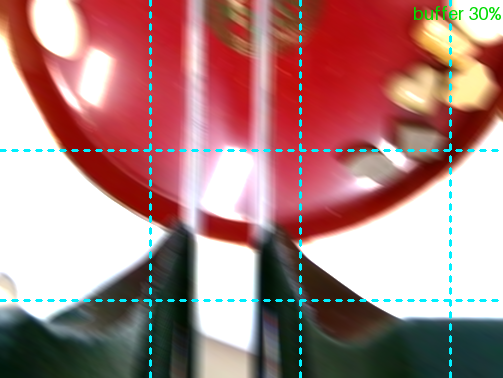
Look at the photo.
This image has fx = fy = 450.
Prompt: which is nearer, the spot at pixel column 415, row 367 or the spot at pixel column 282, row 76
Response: The spot at pixel column 415, row 367.

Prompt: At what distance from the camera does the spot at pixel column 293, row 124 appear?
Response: 27.9 cm.

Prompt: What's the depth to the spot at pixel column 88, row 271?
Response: 32.0 cm.

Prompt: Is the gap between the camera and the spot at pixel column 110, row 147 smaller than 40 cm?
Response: Yes.

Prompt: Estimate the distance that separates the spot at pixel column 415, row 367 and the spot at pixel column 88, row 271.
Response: 31.8 cm.

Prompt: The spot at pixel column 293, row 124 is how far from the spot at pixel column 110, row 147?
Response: 11.8 cm.

